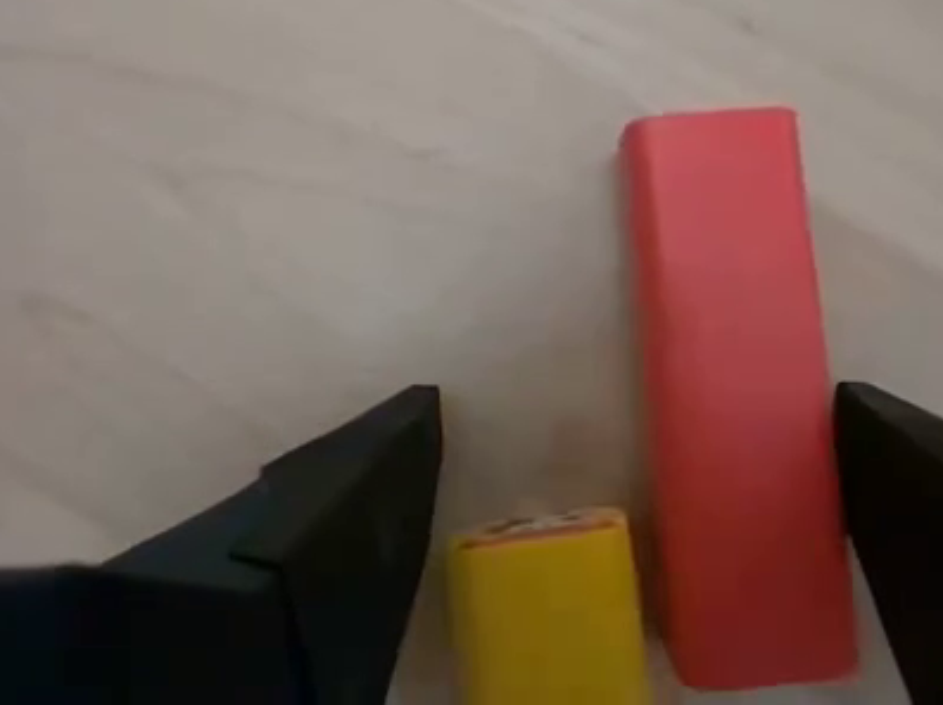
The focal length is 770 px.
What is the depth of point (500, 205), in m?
0.114
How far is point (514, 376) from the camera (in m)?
0.111
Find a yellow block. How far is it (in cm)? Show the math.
Location: (540, 573)
Endpoints: (455, 624), (637, 604)
Span in the image = sqrt((637 - 455)^2 + (624 - 604)^2) = 183 px
Real span ≈ 2.3 cm
Depth = focal length * real span / span in the image = 770 * 2.3 / 183 = 9.7 cm
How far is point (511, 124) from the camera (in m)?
0.115
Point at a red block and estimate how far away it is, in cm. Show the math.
Location: (756, 608)
Endpoints: (647, 407), (829, 389)
Span in the image = sqrt((829 - 647)^2 + (407 - 389)^2) = 183 px
Real span ≈ 2.3 cm
Depth = focal length * real span / span in the image = 770 * 2.3 / 183 = 9.7 cm
